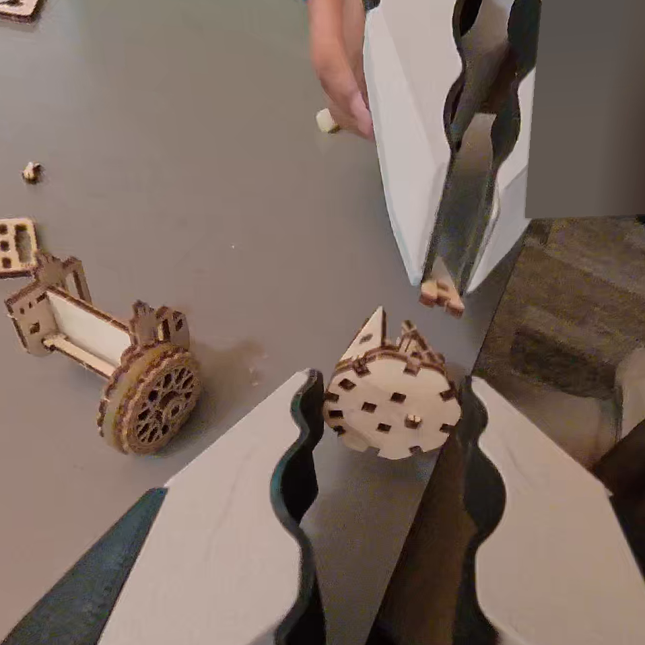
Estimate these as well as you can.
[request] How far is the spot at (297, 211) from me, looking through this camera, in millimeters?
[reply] It's 268 millimeters away.
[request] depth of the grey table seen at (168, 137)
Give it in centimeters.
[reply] Estimated at 29.2 centimeters.
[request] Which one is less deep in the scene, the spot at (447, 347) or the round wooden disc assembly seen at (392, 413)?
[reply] The round wooden disc assembly seen at (392, 413) is nearer.
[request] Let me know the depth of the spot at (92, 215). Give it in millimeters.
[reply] Roughly 244 millimeters from the viewpoint.
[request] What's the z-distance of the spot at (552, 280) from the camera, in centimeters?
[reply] Around 150.2 centimeters.
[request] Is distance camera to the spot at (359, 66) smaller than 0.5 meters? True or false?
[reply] True.
